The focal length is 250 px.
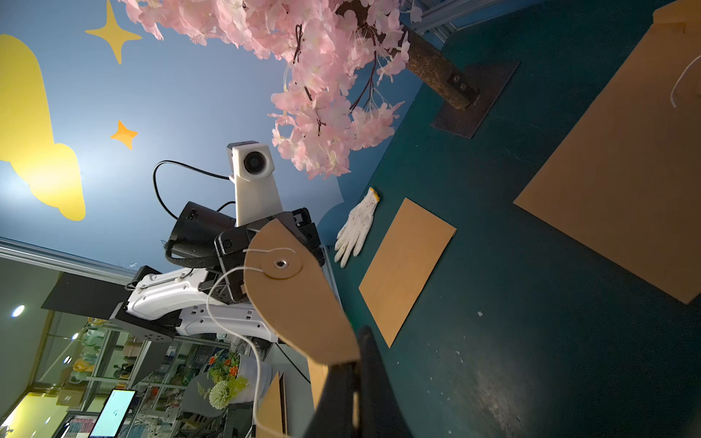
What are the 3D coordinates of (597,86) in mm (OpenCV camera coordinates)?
(317, -141, 315)

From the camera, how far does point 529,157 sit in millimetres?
357

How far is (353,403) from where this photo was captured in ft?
0.21

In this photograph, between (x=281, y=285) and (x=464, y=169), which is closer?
(x=281, y=285)

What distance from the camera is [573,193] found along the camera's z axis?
29.3 centimetres

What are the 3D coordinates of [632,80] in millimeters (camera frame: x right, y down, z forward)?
(326, -133, 283)

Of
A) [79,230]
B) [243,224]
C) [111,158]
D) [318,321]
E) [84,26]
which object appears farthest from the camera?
[79,230]

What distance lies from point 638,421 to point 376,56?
456mm

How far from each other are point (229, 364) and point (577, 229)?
99.3 centimetres

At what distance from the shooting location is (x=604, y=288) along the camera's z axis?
242 mm

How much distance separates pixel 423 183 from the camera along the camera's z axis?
54.3 cm

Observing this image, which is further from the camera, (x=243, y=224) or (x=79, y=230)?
(x=79, y=230)

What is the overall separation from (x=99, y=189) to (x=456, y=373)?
2.938 ft

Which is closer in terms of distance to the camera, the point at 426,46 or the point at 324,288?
the point at 324,288

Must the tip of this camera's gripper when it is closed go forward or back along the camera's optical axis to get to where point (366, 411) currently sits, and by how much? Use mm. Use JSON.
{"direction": "back", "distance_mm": 35}

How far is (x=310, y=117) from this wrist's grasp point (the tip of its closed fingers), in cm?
25.7

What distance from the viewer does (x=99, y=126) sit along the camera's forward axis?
59.3 cm

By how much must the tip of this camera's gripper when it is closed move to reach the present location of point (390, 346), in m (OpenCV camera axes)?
(0.071, 0.190, 0.353)

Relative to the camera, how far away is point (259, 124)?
685mm

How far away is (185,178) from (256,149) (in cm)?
59.7

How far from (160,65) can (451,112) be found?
2.251 feet

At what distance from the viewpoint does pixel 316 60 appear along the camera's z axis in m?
0.28

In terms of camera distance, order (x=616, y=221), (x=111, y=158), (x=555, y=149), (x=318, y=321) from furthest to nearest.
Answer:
(x=111, y=158) > (x=555, y=149) > (x=616, y=221) > (x=318, y=321)

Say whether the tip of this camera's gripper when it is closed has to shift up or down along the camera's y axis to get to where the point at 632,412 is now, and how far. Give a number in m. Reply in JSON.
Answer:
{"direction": "down", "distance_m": 0.110}

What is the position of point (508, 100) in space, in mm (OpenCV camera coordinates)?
(274, -169, 430)

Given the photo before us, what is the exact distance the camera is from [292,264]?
0.11m

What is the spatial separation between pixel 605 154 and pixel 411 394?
39.3 cm
